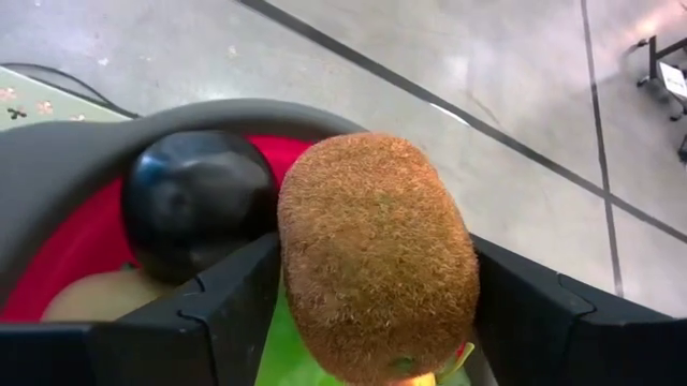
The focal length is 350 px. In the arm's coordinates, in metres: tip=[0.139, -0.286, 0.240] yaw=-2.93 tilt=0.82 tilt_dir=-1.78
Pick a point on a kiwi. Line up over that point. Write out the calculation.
Kiwi: pixel (382, 282)
Spot straight below the gripper: (376, 249)
Error right in the image ≈ -0.012 m
Error up in the image ≈ -0.013 m
Image right, in the arm's axes = (cos(yaw), sin(yaw)) = (cos(-2.93), sin(-2.93)) = (-0.978, -0.210)
Image up, in the arm's axes = (-sin(yaw), cos(yaw)) = (0.210, -0.978)
Move = error right * image right + error up * image up = -0.012 * (-0.978, -0.210) + (-0.013) * (0.210, -0.978) = (0.009, 0.015) m
Target = tip + move = (0.139, -0.286) + (0.009, 0.015) = (0.148, -0.271) m
Length of the move = sqrt(0.009^2 + 0.015^2) = 0.017 m
Already lined up (within 0.02 m)? 0.017 < 0.02, so yes
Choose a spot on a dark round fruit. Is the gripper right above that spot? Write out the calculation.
Dark round fruit: pixel (199, 194)
Spot straight below the gripper: (376, 249)
Error right in the image ≈ -0.053 m
Error up in the image ≈ 0.016 m
Image right, in the arm's axes = (cos(yaw), sin(yaw)) = (cos(-2.93), sin(-2.93)) = (-0.978, -0.210)
Image up, in the arm's axes = (-sin(yaw), cos(yaw)) = (0.210, -0.978)
Move = error right * image right + error up * image up = -0.053 * (-0.978, -0.210) + 0.016 * (0.210, -0.978) = (0.055, -0.005) m
Target = tip + move = (0.139, -0.286) + (0.055, -0.005) = (0.194, -0.291) m
Length of the move = sqrt(0.055^2 + (-0.005)^2) = 0.055 m
Lined up (within 0.02 m)? 0.055 >= 0.02, so no
